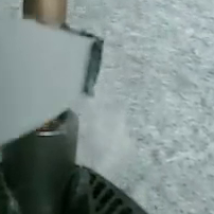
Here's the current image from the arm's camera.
Please report the distance between the lens and the sleeve seen at (37, 202). Roughly is fine. Say it as you would aloud.
twelve centimetres
What depth would a depth sensor at the camera report for the point at (55, 200)? Roughly is fine. Say it as you would aloud.
twelve centimetres
Estimate the real-world distance between the sleeve seen at (37, 202) and the point at (167, 173). Roughly is fine. Say it as you would aloud.
ten centimetres
Please report the distance between the lens and the point at (110, 125). Roughly is fine. Say it as you would aloud.
twenty-two centimetres
Find out if the point at (167, 173) is farther than 40 centimetres from the camera
(yes/no)
no
Can you estimate how far the point at (200, 184) is from the point at (144, 139)? Roughly is fine. Say it as you would aloud.
three centimetres
